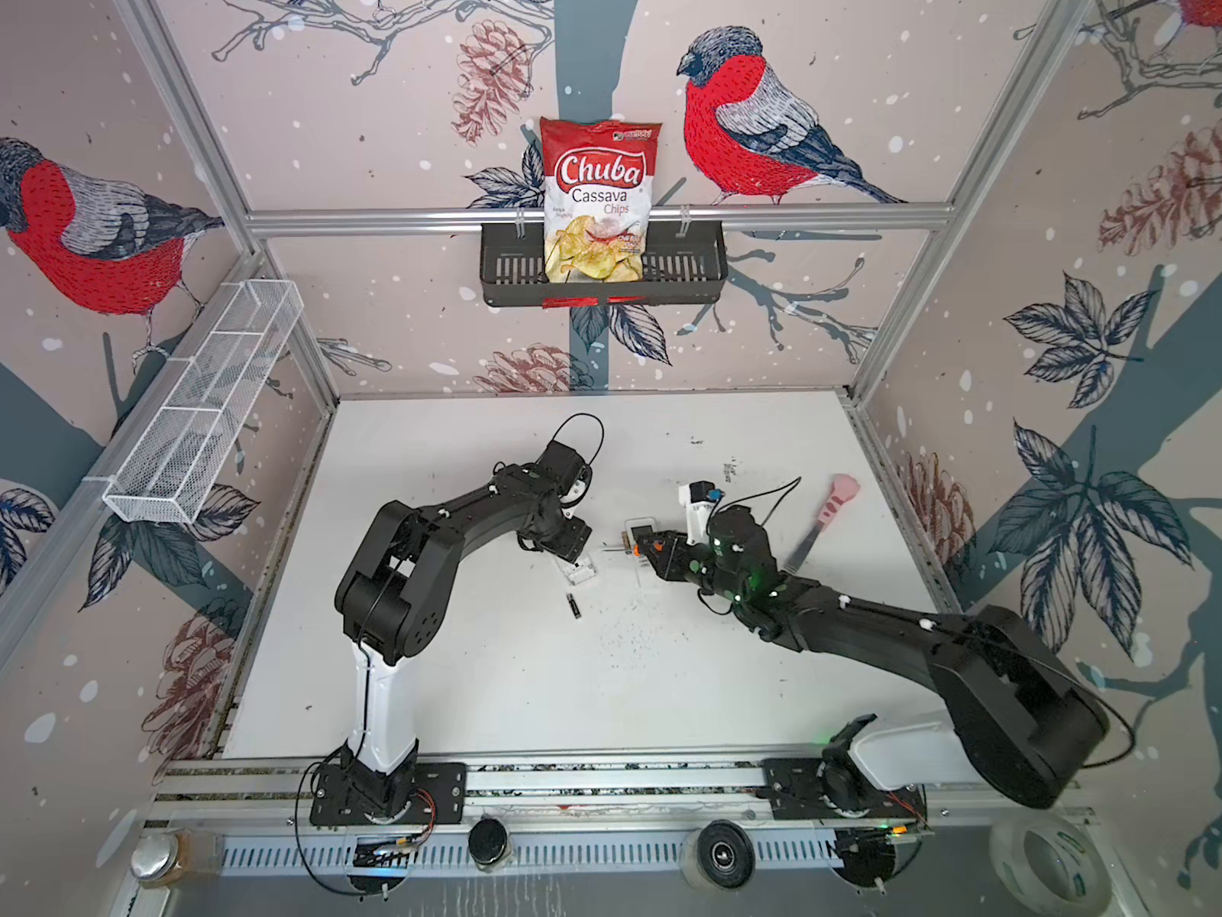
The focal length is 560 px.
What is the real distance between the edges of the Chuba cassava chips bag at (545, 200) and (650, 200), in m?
0.16
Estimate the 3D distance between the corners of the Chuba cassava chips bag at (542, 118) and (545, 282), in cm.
23.7
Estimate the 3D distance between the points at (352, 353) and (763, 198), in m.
0.87
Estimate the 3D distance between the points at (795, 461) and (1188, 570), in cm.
57.1
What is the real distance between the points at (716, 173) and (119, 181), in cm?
86.0
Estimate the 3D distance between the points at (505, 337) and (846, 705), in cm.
89.9
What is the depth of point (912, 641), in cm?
50.1
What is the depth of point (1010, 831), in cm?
67.9
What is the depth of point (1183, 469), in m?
0.65
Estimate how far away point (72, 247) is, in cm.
64.9
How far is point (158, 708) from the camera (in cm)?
76.3
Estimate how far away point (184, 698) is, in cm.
81.2
